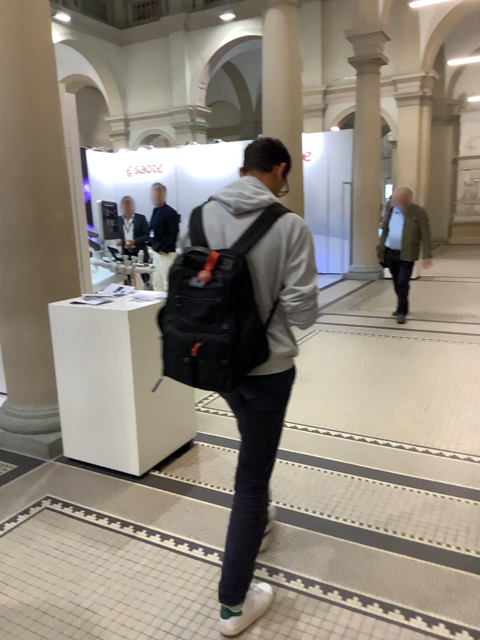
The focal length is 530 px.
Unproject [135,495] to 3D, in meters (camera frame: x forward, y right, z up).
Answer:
(2.88, -0.57, -0.96)

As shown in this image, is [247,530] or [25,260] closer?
[247,530]

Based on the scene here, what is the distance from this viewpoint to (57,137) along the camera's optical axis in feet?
10.9

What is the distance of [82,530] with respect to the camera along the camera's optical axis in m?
2.59

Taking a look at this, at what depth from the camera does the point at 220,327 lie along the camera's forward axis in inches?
64.5

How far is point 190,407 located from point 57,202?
1562 millimetres

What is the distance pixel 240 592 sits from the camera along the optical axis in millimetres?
1917

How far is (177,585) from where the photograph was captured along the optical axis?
2184mm

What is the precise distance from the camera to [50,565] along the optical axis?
7.67ft

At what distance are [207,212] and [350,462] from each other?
1985 millimetres

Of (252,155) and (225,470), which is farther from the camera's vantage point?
(225,470)

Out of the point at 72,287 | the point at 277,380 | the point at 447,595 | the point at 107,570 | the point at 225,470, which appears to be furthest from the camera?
the point at 72,287

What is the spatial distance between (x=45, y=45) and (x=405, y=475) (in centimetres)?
329

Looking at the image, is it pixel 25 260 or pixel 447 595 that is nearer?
pixel 447 595

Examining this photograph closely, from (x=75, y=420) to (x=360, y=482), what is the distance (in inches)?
67.2

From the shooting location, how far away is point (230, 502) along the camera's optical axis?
8.55ft

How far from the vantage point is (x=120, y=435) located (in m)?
3.06

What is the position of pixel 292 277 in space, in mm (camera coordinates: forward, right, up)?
(1729, 167, 132)

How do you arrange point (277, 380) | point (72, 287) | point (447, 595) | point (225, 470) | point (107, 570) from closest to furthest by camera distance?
1. point (277, 380)
2. point (447, 595)
3. point (107, 570)
4. point (225, 470)
5. point (72, 287)

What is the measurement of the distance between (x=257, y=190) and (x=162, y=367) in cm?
68

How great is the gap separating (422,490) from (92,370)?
76.3 inches

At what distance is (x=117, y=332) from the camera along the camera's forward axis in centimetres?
293

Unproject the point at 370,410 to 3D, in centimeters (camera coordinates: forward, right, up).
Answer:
(398, 97, -69)
